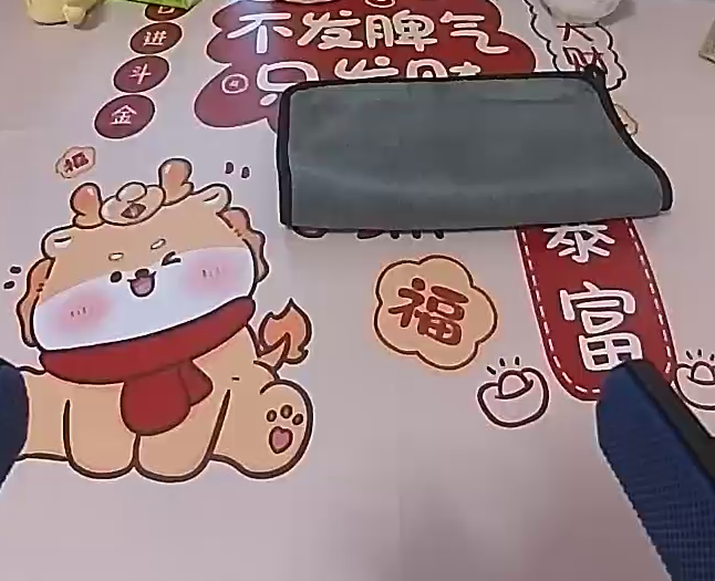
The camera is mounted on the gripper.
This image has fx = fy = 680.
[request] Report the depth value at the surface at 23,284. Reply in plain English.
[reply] Measured from the camera, the surface at 23,284 is 18.0 inches away.
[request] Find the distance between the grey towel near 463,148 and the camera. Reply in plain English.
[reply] The grey towel near 463,148 is at a depth of 20.8 inches.
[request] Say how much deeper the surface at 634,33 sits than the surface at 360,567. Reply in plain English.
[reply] Taking the surface at 360,567 as the reference, the surface at 634,33 is farther away by 12.8 inches.
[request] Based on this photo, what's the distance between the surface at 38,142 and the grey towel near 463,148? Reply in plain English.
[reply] The direct distance between the surface at 38,142 and the grey towel near 463,148 works out to 14.7 inches.
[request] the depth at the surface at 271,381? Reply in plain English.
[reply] The camera is separated from the surface at 271,381 by 16.5 inches.
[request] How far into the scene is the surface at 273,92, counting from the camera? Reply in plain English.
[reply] The surface at 273,92 has a depth from the camera of 23.6 inches.
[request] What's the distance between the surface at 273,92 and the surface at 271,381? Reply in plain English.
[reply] The surface at 271,381 lies at a distance from the surface at 273,92 of about 11.8 inches.
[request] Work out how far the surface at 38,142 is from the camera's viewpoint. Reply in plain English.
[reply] From the lens, the surface at 38,142 is about 21.9 inches away.
